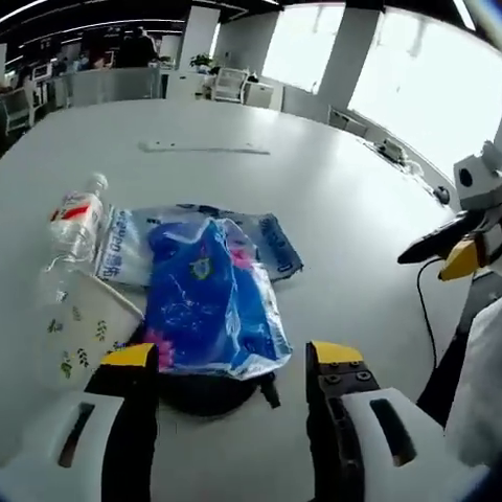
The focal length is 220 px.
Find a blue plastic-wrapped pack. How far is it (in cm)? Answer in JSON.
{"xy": [212, 316], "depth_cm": 15.3}
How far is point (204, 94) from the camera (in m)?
2.79
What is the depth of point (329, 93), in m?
2.25
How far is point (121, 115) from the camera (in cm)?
55.2
